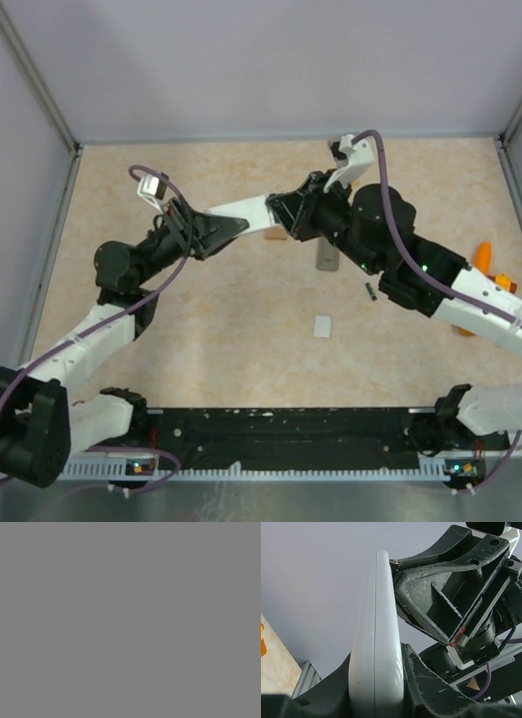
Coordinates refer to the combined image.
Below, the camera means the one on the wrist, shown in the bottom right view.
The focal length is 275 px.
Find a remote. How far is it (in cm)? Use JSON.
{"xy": [375, 640], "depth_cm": 9.4}
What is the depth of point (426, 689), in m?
0.091
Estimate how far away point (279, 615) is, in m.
0.832
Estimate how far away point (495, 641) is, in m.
0.344
